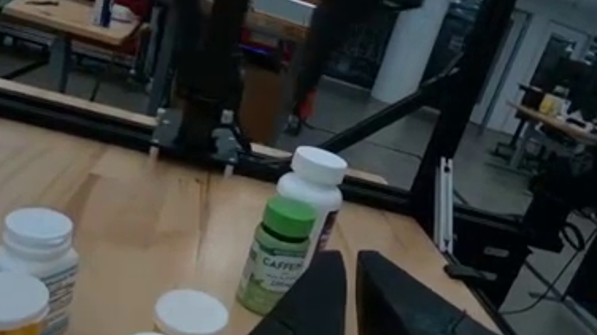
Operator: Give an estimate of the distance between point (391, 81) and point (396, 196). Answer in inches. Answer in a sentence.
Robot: Point (391, 81) and point (396, 196) are 148.6 in apart.
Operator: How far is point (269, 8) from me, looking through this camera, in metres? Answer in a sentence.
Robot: The camera is separated from point (269, 8) by 2.410 m.
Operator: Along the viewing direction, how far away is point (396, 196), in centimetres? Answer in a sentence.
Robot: From where the picture was taken, point (396, 196) is about 85.0 cm away.
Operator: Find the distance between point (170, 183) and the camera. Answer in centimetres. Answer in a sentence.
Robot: Measured from the camera, point (170, 183) is 67.2 cm away.
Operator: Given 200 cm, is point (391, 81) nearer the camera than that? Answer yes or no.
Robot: no
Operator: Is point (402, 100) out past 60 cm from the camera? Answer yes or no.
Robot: yes
